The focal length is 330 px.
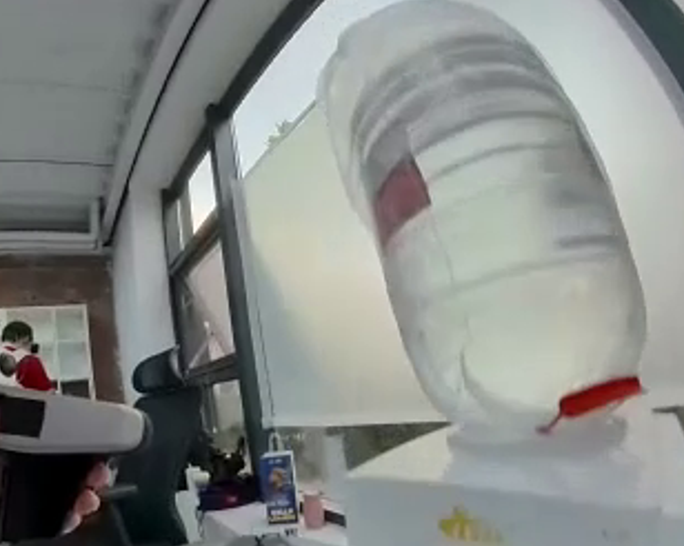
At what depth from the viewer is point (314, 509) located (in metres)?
1.01

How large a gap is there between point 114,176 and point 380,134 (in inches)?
104.90

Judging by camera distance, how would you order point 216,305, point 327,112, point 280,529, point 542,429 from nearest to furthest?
point 542,429, point 327,112, point 280,529, point 216,305

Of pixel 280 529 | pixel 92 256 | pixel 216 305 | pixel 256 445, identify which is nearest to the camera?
pixel 280 529

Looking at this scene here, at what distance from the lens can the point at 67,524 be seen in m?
0.12

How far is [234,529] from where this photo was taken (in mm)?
980

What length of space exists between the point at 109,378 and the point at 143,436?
3.20 meters

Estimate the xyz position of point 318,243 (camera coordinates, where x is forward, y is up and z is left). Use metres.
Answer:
(1.310, 0.115, 0.086)

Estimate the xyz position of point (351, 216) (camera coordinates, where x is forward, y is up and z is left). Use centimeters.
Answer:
(120.1, 19.4, -3.6)

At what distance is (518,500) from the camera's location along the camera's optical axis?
187mm

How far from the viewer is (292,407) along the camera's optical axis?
4.430 feet

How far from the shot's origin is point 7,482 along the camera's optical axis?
0.11m

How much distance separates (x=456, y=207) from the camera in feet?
0.96

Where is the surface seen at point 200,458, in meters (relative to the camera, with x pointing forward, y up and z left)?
(1.489, -0.973, 0.733)

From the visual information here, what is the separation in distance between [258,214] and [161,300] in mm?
1123

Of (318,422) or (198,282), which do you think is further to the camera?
(198,282)

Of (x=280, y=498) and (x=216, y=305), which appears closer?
(x=280, y=498)

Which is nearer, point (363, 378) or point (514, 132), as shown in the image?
point (514, 132)

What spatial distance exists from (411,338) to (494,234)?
127 mm

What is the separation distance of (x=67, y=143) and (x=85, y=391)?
6.632 feet

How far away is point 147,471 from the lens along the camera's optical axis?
924 millimetres

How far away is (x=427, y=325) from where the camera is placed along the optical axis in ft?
1.03

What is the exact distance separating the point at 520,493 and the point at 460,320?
0.14m
